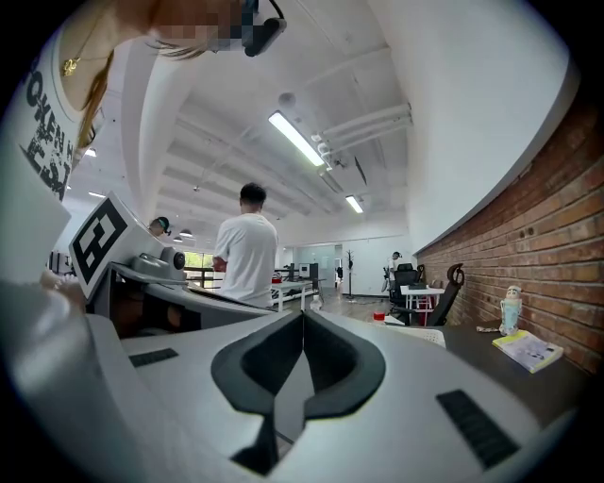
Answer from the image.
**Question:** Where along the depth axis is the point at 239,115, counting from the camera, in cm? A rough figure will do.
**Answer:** The point at 239,115 sits about 178cm away.

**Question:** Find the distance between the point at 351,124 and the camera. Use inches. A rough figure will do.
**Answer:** Roughly 57in.

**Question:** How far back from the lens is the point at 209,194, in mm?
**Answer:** Estimated at 4216mm.

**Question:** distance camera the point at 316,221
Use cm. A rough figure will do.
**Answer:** It's roughly 624cm from the lens.

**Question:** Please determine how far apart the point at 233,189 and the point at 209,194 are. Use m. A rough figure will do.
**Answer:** About 0.96m, straight-line.

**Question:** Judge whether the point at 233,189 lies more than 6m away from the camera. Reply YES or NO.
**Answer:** NO

